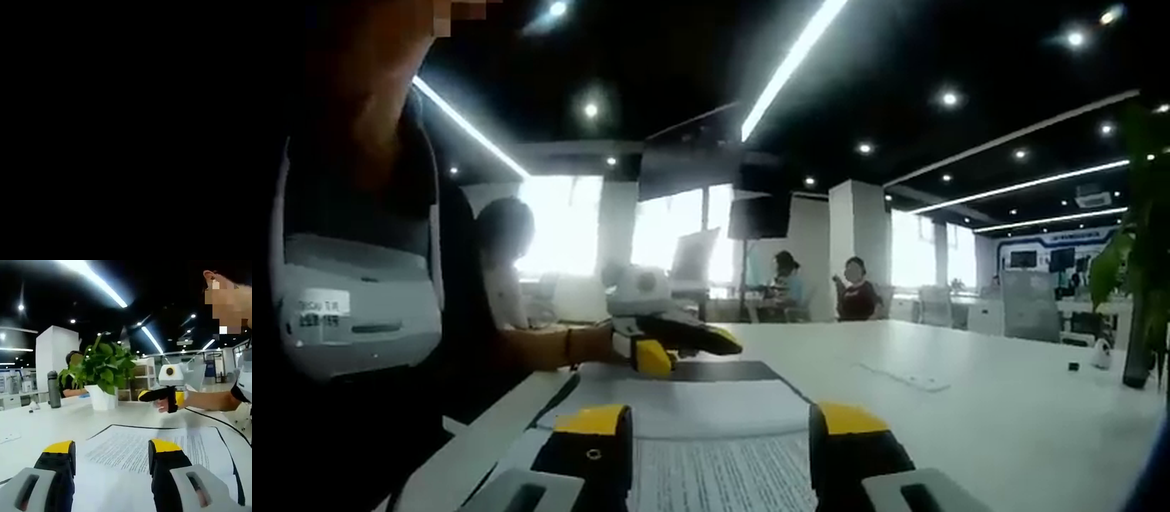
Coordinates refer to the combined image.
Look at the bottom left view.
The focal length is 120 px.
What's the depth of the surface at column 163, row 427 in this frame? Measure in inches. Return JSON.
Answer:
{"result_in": 12.8}
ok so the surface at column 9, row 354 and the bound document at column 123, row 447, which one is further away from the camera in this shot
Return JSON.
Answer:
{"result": "surface at column 9, row 354"}
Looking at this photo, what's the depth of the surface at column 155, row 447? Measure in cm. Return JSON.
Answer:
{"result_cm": 9.7}
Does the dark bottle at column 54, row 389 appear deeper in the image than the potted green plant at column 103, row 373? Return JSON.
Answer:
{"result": true}
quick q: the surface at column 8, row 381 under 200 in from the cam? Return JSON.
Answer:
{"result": true}
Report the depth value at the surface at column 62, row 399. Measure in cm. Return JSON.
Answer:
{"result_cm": 96.8}
